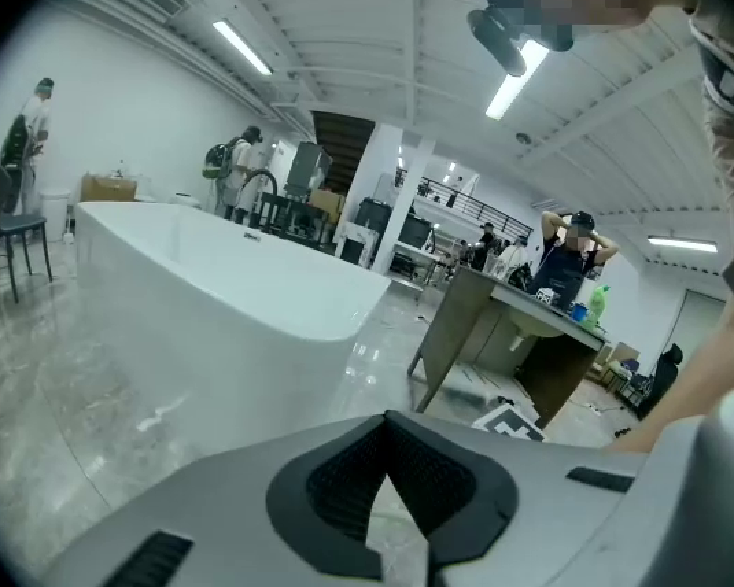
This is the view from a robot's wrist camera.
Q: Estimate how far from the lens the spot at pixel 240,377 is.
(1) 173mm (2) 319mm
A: 2
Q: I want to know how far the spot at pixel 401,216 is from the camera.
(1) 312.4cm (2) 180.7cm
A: 1
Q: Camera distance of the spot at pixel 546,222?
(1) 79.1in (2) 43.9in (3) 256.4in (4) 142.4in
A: 2
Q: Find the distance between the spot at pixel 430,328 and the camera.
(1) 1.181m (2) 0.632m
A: 1
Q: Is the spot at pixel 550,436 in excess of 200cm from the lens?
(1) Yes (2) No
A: 2
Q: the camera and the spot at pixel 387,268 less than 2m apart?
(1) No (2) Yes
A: 1
